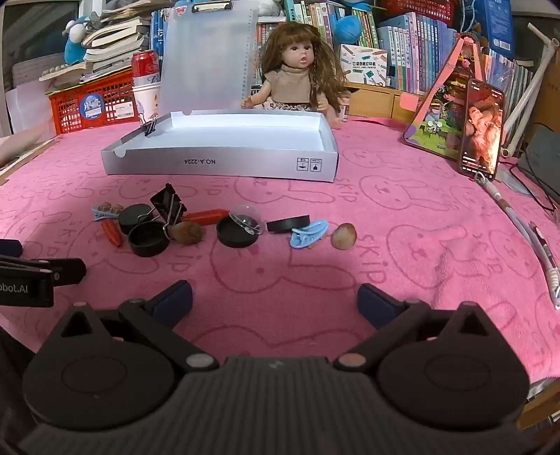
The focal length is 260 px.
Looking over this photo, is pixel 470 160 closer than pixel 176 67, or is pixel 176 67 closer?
pixel 470 160

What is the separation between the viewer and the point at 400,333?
0.218ft

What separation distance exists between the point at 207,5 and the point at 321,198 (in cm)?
56.5

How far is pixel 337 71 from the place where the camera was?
18.92 inches

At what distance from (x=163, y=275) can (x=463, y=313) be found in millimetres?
174

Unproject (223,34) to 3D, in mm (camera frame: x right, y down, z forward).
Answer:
(-123, -434, 476)

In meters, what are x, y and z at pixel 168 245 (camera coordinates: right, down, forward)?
(-0.086, 0.017, 0.192)

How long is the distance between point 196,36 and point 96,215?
0.509 metres

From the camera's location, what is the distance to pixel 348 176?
30.5 cm

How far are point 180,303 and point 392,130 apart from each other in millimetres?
575

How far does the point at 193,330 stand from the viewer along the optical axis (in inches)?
5.34

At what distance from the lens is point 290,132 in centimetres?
43.5

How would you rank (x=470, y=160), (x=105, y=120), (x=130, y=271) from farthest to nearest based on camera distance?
(x=105, y=120), (x=470, y=160), (x=130, y=271)

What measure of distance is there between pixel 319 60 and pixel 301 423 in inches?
22.62

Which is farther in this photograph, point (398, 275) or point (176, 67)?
point (176, 67)

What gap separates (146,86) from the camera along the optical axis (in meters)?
0.487

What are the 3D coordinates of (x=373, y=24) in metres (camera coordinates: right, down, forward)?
(0.251, -0.516, 0.496)

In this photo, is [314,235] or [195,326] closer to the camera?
[195,326]

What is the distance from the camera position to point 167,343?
2.41 inches

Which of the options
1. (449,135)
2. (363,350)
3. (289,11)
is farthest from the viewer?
(289,11)

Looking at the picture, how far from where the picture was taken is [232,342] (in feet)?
0.431

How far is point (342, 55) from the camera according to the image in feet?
1.669

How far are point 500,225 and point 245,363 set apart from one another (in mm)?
331
